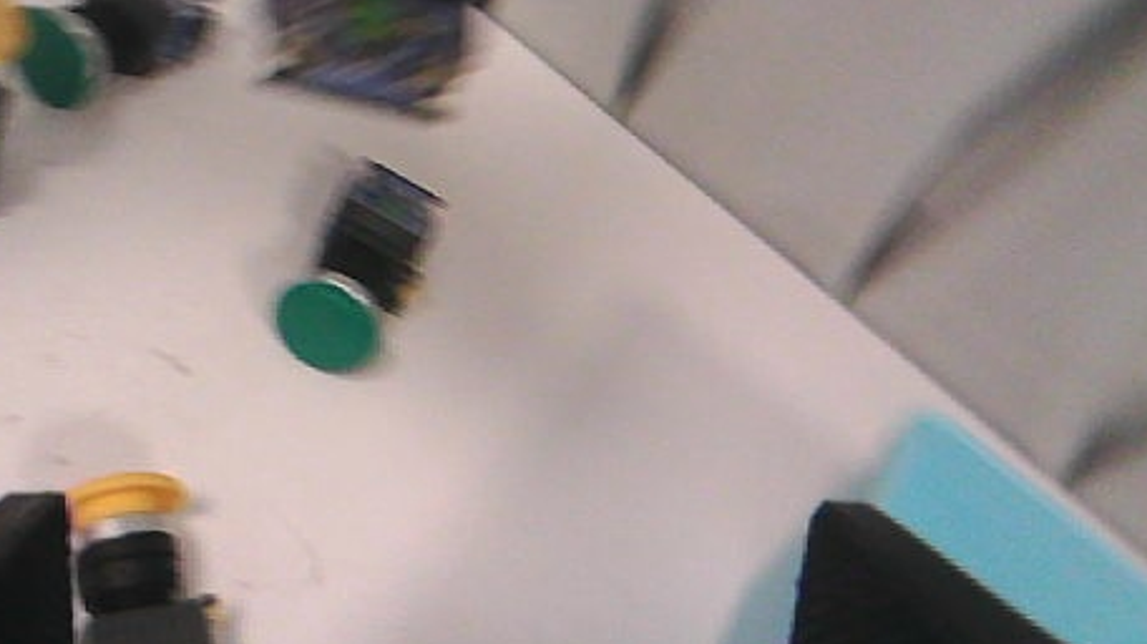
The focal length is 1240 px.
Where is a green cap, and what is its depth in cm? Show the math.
Location: (328, 318)
Edge pixels: (277, 323), (378, 323)
Size in the image = 378 − 277 = 101 px
Actual size ≈ 3.6 cm
Distance = focal length × actual size / size in the image = 1240 × 3.6 / 101 = 44.2 cm
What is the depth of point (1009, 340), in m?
0.518
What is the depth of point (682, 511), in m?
0.467
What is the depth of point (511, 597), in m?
0.418
